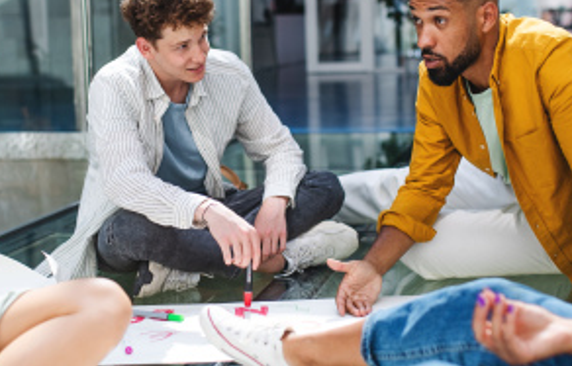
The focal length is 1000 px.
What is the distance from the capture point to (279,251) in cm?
338

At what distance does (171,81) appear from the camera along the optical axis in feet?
11.1

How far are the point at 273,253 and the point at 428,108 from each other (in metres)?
0.71

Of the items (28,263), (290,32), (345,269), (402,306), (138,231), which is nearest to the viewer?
(402,306)

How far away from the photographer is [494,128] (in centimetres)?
306

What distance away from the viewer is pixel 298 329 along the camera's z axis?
2114mm

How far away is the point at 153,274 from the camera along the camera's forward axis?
3355mm

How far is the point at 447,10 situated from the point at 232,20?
4.15 m

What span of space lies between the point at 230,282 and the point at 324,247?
0.38 m

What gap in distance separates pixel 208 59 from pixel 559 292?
1.45 m

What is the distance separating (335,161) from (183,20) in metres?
3.20

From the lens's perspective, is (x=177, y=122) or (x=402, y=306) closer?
(x=402, y=306)

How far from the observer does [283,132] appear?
12.0ft

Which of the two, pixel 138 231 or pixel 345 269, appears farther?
pixel 138 231

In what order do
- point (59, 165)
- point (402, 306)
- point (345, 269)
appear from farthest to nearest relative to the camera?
point (59, 165)
point (345, 269)
point (402, 306)

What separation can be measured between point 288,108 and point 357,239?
5495mm

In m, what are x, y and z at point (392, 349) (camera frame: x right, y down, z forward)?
(0.19, 0.30, 1.79)

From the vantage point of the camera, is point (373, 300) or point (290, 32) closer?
point (373, 300)

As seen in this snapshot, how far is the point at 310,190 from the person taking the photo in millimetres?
3649

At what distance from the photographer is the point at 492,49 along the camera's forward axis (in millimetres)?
2912

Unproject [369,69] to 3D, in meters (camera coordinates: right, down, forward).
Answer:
(1.16, -1.58, 13.85)

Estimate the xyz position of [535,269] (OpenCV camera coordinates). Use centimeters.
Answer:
(87, 30, 350)

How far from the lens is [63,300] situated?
2.03 metres
